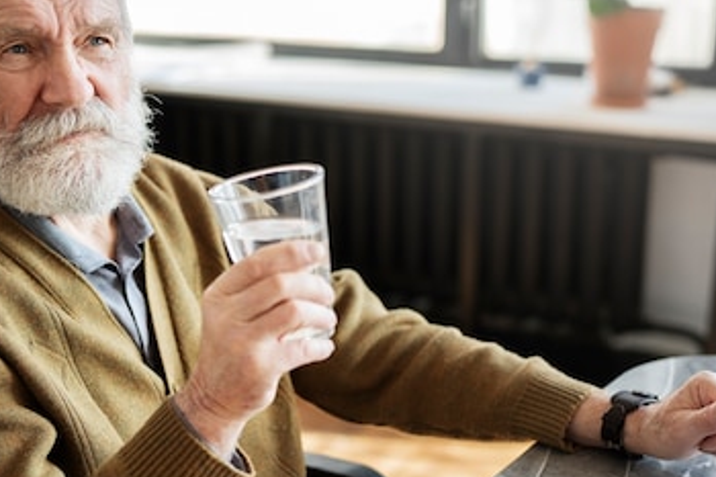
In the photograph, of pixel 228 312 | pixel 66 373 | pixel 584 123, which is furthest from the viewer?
pixel 584 123

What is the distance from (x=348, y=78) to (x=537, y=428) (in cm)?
273

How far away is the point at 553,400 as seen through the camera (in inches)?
51.4

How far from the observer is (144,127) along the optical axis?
143 centimetres

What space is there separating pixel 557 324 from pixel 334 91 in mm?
1002

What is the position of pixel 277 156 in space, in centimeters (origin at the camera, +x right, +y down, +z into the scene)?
(-27, -27, 395)

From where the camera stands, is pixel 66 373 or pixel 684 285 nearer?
pixel 66 373

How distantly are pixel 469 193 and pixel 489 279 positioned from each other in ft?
1.24

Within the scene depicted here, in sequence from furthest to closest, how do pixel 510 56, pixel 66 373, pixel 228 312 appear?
pixel 510 56, pixel 66 373, pixel 228 312

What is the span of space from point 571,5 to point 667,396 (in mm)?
2694

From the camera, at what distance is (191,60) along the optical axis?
13.8 feet

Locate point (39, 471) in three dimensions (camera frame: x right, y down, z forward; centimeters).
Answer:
(-29, 21, 107)

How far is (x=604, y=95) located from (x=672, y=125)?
0.28 m

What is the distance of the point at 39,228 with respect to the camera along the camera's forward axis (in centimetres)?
128

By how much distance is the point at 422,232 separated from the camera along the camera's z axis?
390cm

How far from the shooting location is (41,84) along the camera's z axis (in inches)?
51.7

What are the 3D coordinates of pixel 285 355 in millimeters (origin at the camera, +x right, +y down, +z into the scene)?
(-61, 97, 992)

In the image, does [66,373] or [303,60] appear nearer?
[66,373]

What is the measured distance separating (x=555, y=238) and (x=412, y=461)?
93cm

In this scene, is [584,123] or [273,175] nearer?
[273,175]

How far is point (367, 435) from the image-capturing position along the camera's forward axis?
128 inches

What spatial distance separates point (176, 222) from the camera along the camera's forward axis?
1.48m

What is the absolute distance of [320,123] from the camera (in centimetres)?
390
